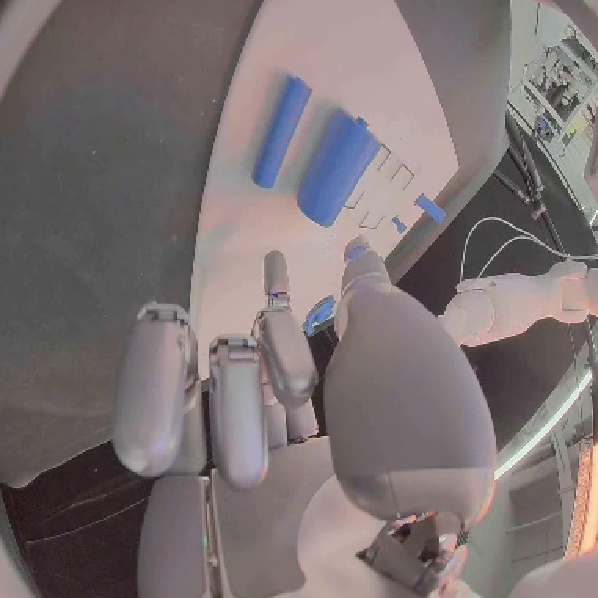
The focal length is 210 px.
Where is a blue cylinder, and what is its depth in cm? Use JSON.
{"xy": [347, 148], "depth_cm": 10.9}
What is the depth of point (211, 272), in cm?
15.4
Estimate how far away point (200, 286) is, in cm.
15.7
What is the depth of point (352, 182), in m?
0.124
